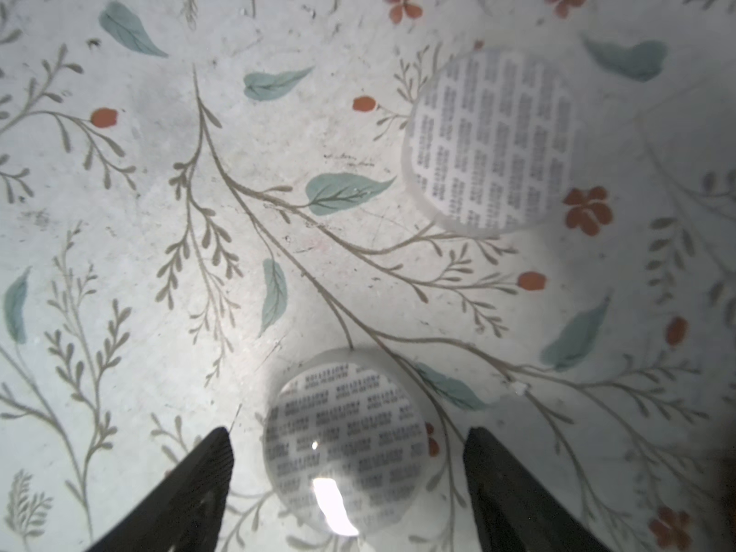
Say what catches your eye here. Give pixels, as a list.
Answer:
- clear disc [341,459]

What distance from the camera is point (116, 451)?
11.7 cm

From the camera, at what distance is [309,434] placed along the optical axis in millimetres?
104

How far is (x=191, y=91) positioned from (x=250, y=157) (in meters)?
0.033

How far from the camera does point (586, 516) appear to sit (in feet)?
0.368

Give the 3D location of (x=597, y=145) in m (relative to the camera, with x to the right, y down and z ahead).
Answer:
(0.079, -0.042, 0.110)

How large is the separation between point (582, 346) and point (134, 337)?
0.165 m

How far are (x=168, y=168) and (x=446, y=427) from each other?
13.7 centimetres

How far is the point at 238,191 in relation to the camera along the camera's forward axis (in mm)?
114

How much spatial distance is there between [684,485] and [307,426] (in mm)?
129

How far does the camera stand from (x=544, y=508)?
0.066 meters

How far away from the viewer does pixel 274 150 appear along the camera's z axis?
113 millimetres

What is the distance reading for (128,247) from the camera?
11.5 centimetres

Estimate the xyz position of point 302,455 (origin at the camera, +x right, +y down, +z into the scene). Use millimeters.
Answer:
(-23, 57, 105)

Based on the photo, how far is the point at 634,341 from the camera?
11.1 centimetres
